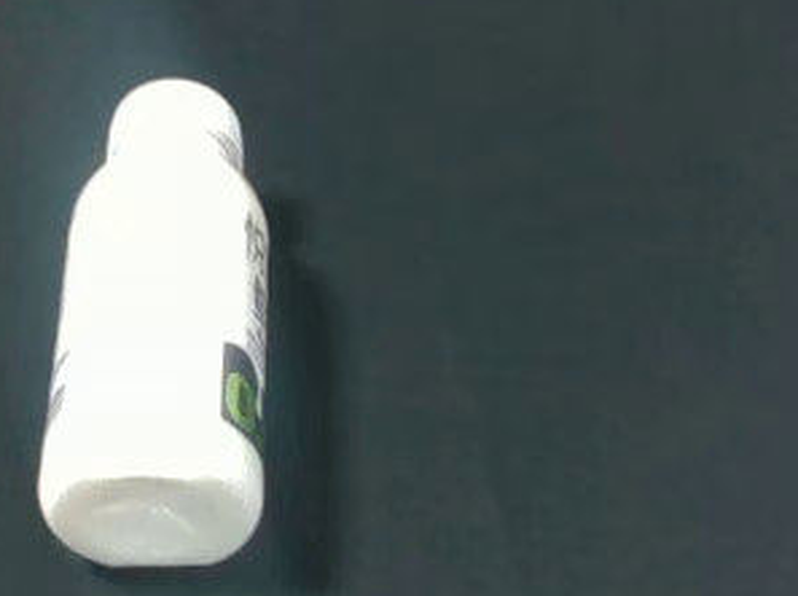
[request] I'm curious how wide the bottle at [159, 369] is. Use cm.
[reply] about 5.6 centimetres
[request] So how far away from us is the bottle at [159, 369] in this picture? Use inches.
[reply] about 16.6 inches
